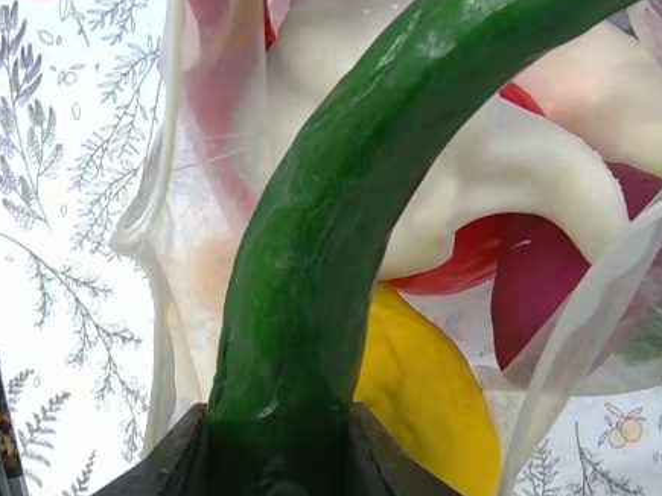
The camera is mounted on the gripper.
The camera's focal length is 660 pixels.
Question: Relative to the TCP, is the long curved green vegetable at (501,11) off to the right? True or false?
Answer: true

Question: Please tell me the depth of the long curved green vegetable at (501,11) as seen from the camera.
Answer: 8.9 cm

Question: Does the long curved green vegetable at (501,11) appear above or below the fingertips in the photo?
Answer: above

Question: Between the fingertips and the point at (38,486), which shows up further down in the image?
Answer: the point at (38,486)

